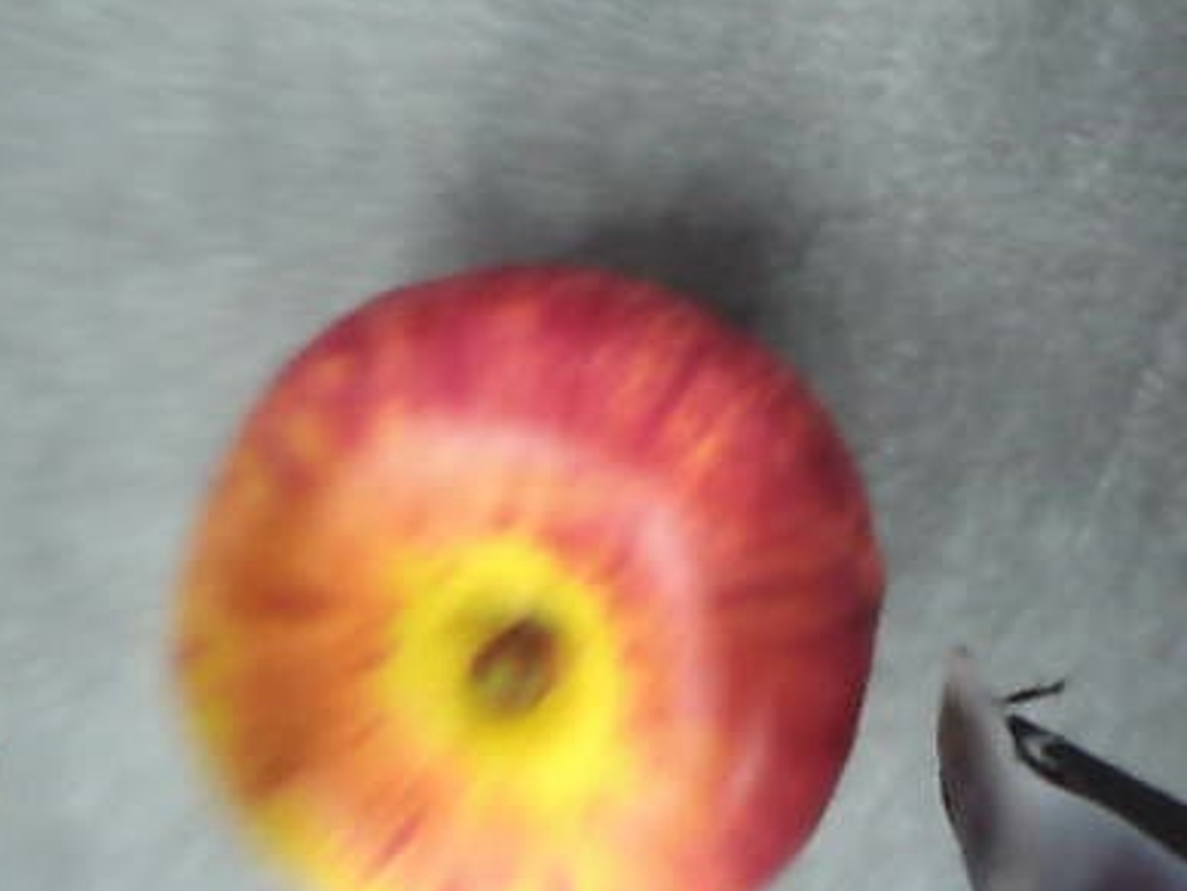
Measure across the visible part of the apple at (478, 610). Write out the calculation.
Real size ≈ 6.6 cm
Edges: (192, 539), (857, 706)
Size in the image = √((857 - 192)² + (706 - 539)²) = 686 px
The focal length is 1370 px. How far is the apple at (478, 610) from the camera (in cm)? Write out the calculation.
Depth = focal length · real size / size in the image = 1370 · 6.6 / 686 = 13.2 cm
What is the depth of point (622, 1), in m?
0.19
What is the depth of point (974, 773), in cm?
12.7
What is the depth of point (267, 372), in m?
0.20
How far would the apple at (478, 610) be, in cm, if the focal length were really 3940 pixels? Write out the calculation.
Depth = focal length · real size / size in the image = 3940 · 6.6 / 686 = 37.9 cm
